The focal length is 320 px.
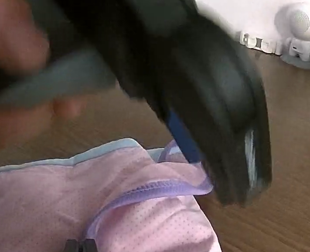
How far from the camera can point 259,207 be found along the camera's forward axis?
24.4 cm

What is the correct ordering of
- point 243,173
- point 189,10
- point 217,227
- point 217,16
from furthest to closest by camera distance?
point 217,16 → point 217,227 → point 243,173 → point 189,10

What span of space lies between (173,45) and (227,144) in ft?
0.114

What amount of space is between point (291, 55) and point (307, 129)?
0.328m

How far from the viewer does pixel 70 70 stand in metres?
0.122

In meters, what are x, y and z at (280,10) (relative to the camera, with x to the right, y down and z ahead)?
(0.293, -0.263, 0.675)

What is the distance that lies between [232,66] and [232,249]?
0.152 metres

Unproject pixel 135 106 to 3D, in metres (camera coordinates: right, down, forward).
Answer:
(-0.023, -0.023, 0.387)

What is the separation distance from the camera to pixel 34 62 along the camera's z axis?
99 mm

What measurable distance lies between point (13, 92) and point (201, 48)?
71mm

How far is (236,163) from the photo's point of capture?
4.31 inches

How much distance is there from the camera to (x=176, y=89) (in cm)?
9.9

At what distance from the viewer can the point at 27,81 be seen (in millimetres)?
116

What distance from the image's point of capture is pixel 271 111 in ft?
1.337

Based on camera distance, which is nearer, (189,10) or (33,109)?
(189,10)

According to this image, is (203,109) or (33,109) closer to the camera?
(203,109)

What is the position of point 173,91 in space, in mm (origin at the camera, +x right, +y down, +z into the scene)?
(6, -11, 101)

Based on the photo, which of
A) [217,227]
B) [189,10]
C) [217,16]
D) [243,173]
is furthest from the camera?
[217,16]

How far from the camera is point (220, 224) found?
0.738 ft

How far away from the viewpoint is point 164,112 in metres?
0.123

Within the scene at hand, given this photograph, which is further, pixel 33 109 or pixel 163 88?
pixel 33 109

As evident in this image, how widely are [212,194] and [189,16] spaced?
0.187 meters
